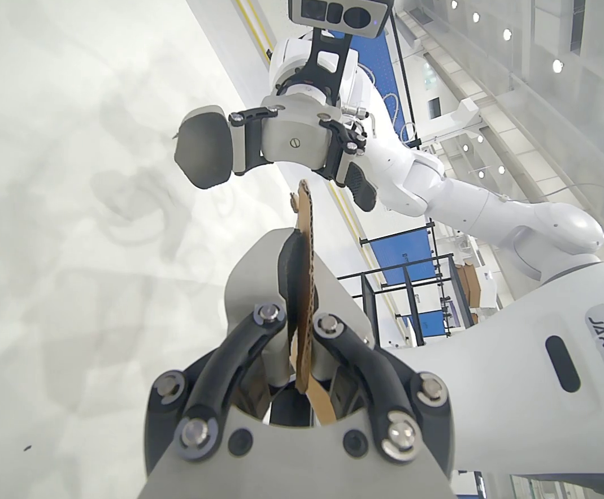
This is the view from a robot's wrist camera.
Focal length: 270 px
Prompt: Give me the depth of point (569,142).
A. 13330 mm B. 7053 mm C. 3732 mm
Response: C

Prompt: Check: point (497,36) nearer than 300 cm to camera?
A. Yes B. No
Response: B

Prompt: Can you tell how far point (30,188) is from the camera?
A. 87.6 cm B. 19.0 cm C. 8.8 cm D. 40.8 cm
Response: B

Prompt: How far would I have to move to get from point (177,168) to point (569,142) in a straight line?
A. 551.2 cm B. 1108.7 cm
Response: A

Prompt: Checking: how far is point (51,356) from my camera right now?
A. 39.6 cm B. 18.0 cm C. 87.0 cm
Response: B

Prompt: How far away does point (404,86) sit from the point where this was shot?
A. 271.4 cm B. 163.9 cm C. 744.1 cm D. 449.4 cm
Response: A

